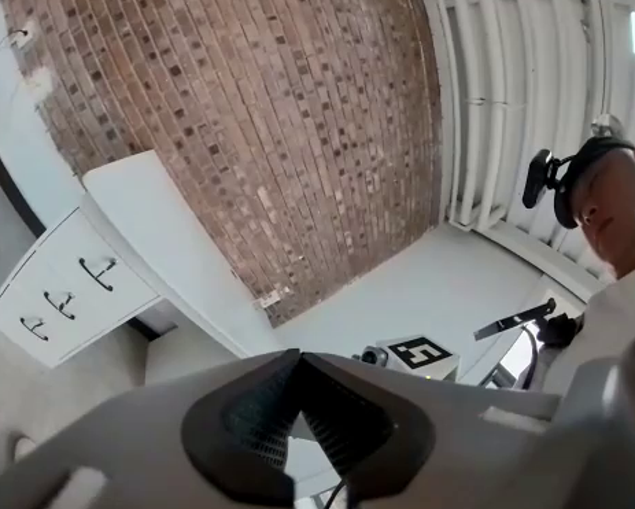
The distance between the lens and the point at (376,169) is 120.1 cm.
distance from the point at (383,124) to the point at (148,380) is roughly 194.3 cm
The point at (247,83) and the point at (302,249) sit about 91.2 cm from each other.
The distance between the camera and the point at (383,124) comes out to 106.2 cm.
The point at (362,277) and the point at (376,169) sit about 82.4 cm from each other.
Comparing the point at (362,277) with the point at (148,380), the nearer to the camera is the point at (148,380).
